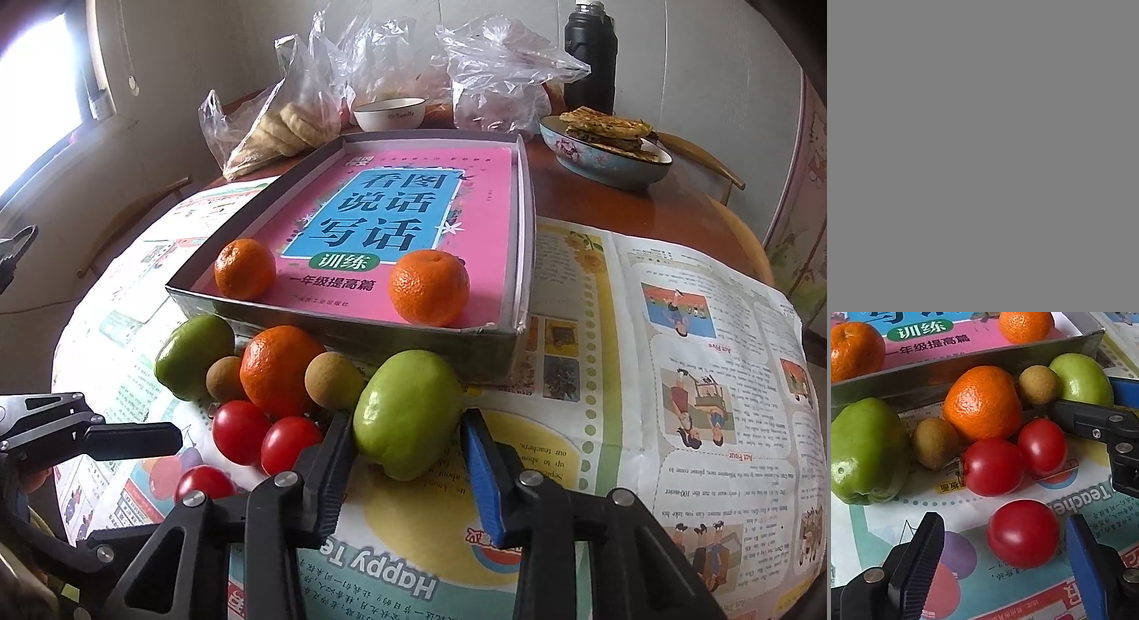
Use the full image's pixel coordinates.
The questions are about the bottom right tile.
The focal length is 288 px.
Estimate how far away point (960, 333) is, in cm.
20.3
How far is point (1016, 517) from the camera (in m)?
0.121
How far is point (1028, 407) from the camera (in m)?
0.166
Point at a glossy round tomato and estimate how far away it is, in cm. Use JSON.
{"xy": [1023, 533], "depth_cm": 11.5}
